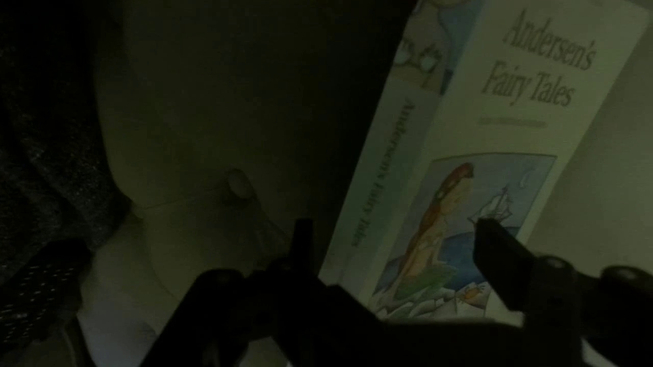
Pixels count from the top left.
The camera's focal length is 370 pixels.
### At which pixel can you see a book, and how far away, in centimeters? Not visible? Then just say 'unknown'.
x=459, y=142, 15.4 centimeters

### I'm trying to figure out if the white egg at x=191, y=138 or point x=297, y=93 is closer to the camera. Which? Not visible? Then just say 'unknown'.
unknown

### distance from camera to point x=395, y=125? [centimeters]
Looks like 14.2 centimeters.

